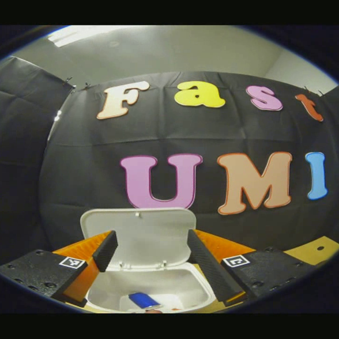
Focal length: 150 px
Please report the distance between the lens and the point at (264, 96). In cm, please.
55.8

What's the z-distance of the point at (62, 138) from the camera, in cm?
61.0

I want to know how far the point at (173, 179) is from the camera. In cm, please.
55.6

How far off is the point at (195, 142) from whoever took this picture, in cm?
56.3

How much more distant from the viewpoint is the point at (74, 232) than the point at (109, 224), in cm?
34.7

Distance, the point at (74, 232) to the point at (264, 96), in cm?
123.4

